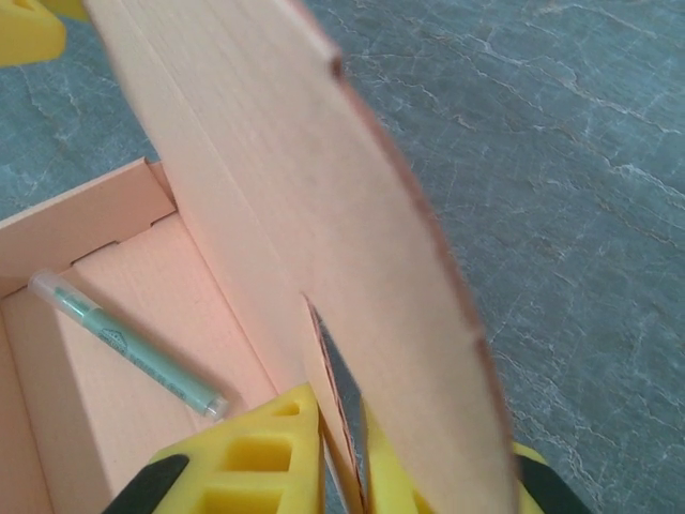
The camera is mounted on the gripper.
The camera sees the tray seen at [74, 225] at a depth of 8 in.
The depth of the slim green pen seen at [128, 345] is 8 in.
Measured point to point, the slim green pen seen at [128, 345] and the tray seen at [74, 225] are 3 in apart.
